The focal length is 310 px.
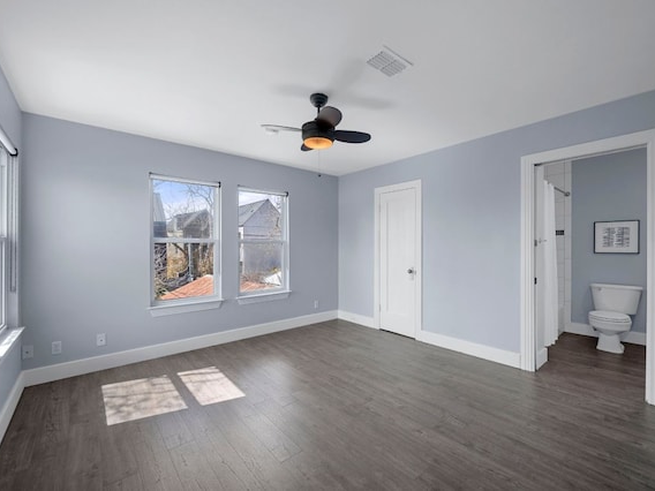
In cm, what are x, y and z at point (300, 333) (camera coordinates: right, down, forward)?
(-41, 135, 473)

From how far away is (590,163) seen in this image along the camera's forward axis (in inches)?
179

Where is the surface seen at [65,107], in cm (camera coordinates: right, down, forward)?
(-246, -129, 291)

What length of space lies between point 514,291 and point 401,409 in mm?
1914

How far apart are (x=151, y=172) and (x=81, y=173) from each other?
67 cm

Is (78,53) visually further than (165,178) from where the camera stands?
No

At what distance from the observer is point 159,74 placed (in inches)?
92.6

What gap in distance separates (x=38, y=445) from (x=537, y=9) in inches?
163

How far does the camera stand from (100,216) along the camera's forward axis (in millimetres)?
3369

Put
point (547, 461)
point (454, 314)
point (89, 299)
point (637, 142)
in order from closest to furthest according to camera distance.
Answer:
point (547, 461), point (637, 142), point (89, 299), point (454, 314)

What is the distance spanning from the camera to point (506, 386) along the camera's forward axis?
295 centimetres

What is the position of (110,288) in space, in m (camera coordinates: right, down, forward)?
(-2.40, 0.48, 3.42)

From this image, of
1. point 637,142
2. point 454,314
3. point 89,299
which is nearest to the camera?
point 637,142

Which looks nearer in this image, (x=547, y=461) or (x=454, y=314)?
(x=547, y=461)

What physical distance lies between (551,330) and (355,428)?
10.9 feet

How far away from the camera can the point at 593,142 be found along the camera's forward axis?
289 centimetres

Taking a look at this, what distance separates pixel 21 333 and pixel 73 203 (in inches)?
51.5

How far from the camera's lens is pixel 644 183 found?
414cm

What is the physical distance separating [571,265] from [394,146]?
11.1ft

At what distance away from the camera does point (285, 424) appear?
92.5 inches

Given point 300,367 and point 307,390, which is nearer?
point 307,390

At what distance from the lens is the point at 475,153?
3776 millimetres

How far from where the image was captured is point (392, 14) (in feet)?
5.71
